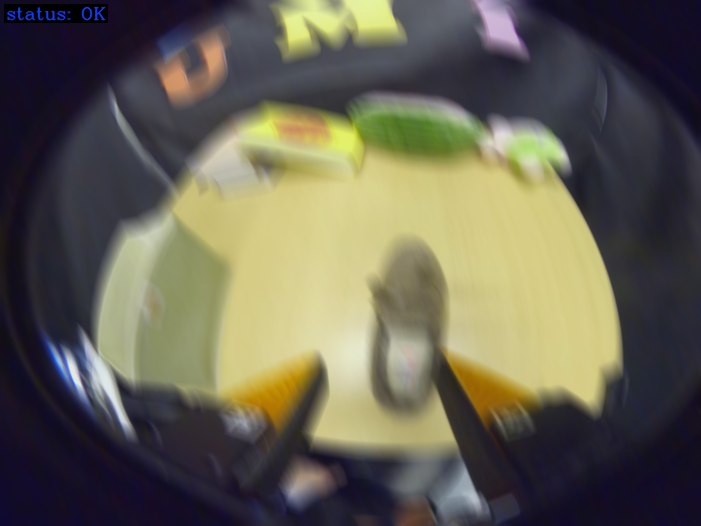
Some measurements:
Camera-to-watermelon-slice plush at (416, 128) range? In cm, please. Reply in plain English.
About 37.7cm from the camera.

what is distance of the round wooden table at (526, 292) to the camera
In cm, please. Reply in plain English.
Its depth is about 26.7cm.

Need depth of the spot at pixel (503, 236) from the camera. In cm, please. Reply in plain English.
32.9cm, roughly.

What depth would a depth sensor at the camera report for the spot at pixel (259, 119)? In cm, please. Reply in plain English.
43.6cm or so.

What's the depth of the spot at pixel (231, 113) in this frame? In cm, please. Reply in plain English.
Roughly 57.3cm.

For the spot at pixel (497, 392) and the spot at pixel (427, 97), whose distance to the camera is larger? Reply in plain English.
Probably the spot at pixel (427, 97).

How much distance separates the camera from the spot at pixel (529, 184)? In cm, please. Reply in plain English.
Around 37.9cm.

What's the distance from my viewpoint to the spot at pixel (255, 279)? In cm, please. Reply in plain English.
It's 38.0cm away.

